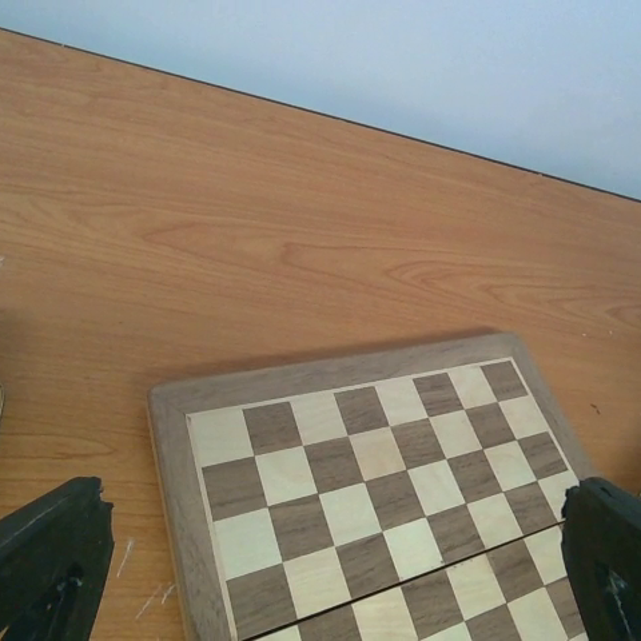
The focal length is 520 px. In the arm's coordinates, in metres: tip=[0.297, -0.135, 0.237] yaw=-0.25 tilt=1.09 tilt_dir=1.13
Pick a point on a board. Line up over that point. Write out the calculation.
Board: at (330, 486)
Where the gripper would land: (200, 624)
Offset right in the image ~ 0.065 m
Offset up in the image ~ 0.073 m
Image right, in the arm's axes = (cos(yaw), sin(yaw)) = (cos(-0.25), sin(-0.25)) = (0.969, -0.247)
Image up, in the arm's axes = (-sin(yaw), cos(yaw)) = (0.247, 0.969)
Move = offset right * image right + offset up * image up = 0.065 * (0.969, -0.247) + 0.073 * (0.247, 0.969) = (0.081, 0.055) m
New position = tip + move = (0.297, -0.135) + (0.081, 0.055) = (0.378, -0.080) m
Distance to move = sqrt(0.081**2 + 0.055**2) = 0.098 m
Lined up to begin with (within 0.02 m)? 0.098 >= 0.02, so no
